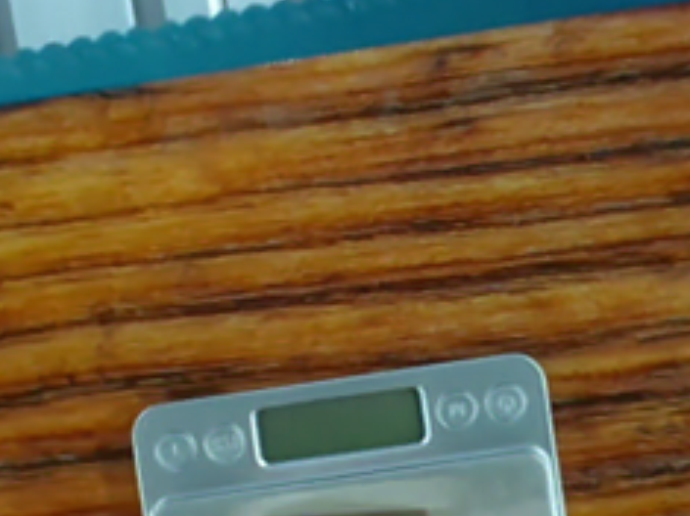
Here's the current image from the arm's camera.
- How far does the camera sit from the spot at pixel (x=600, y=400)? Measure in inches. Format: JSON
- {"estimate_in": 13.4}
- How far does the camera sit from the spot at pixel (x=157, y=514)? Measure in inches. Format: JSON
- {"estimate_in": 13.1}
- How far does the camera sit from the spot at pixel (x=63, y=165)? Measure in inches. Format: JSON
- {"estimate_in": 13.7}
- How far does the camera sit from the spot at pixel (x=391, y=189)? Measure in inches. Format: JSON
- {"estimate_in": 13.6}
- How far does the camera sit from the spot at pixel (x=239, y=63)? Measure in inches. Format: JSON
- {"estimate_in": 13.7}
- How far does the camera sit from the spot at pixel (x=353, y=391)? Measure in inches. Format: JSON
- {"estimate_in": 13.1}
